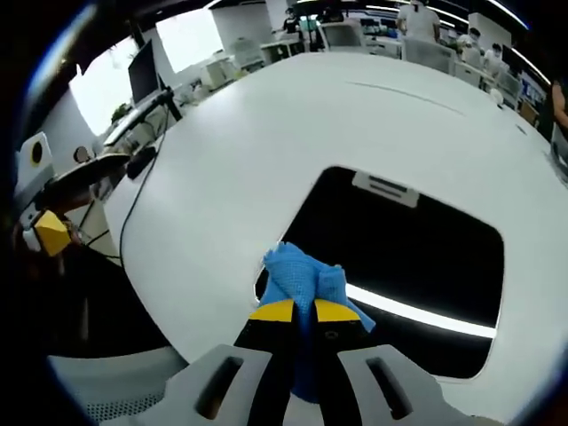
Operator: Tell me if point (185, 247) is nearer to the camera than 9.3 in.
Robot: yes
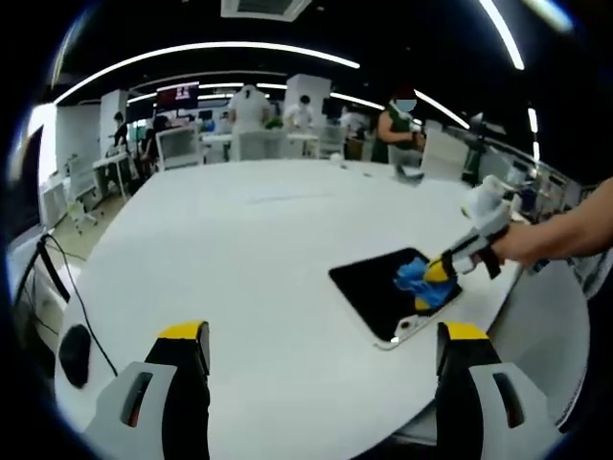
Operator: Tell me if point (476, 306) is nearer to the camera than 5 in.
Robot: no
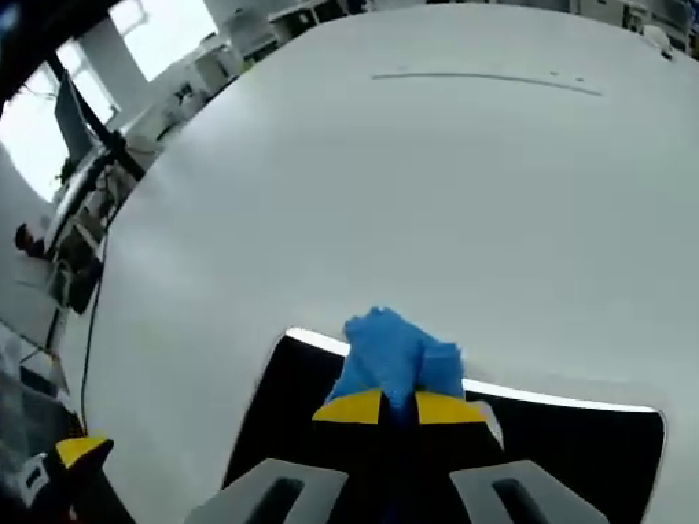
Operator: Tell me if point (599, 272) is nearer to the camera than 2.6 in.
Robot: no
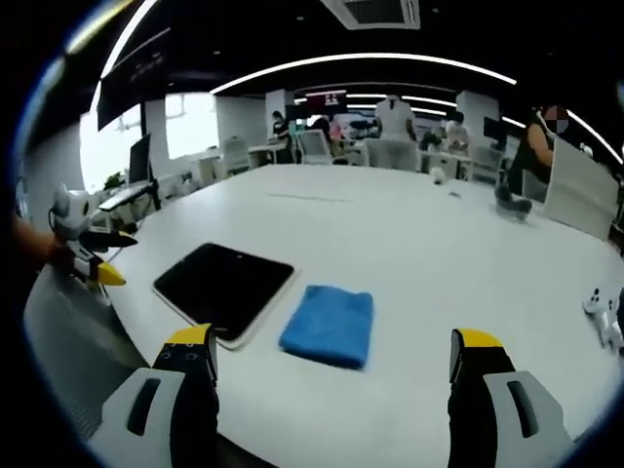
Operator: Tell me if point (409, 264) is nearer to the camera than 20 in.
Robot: yes
